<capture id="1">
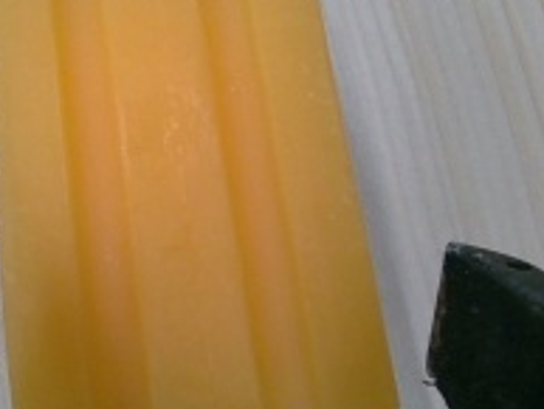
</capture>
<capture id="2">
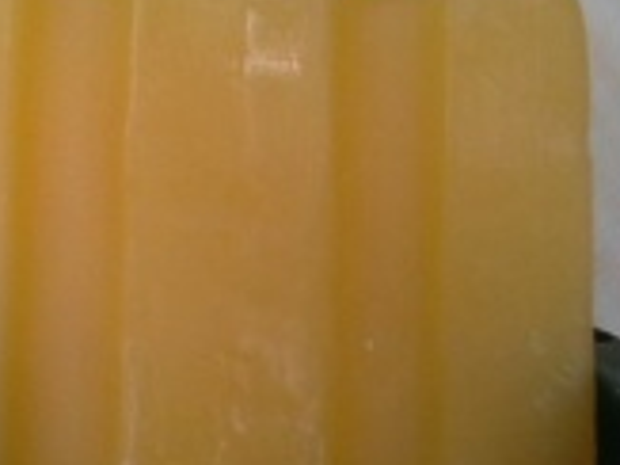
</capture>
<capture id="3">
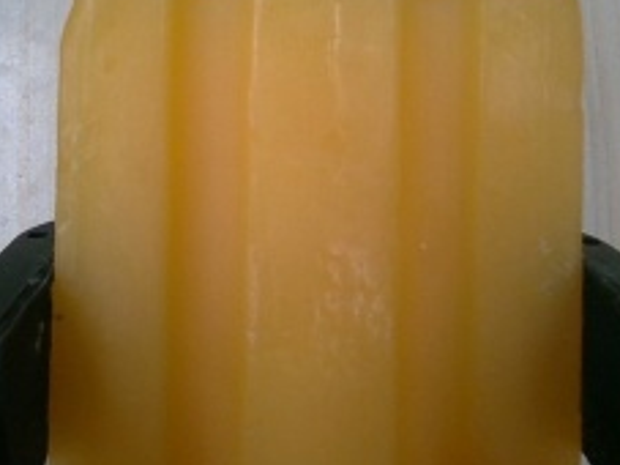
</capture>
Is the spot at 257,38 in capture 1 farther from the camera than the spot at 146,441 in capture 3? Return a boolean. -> True
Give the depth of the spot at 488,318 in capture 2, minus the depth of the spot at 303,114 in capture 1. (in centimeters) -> -4.6cm.
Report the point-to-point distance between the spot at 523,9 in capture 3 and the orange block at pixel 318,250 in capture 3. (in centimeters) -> 4.2cm.
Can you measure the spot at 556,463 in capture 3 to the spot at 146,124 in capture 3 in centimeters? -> 6.9cm.
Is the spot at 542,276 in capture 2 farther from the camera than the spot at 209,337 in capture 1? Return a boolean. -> False
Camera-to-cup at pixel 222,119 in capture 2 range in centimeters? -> 7.7cm.
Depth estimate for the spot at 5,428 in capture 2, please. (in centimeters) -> 7.1cm.
